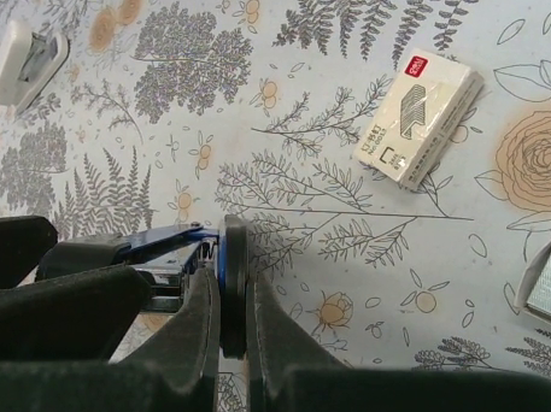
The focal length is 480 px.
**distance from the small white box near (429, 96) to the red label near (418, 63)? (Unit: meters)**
Around 0.017 meters.

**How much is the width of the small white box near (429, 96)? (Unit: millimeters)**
32 millimeters wide.

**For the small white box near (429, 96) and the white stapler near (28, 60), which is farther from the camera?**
The white stapler is the more distant one.

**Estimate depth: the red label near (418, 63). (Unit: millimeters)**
I'd say 203 millimeters.

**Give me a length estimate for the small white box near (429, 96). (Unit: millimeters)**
It's about 53 millimeters long.

